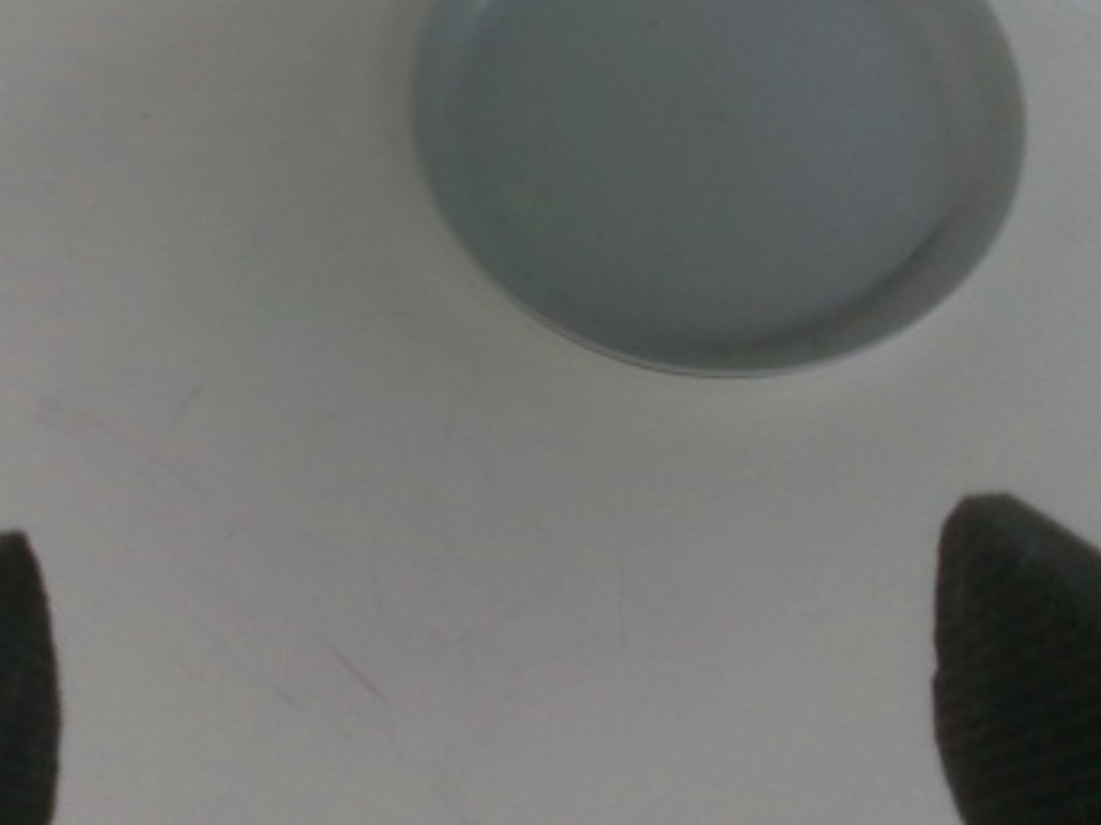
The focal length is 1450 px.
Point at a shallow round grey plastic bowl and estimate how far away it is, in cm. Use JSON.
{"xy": [717, 104], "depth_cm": 45.2}
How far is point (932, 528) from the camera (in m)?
0.395
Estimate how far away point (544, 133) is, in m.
0.450
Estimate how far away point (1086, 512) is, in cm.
39.4
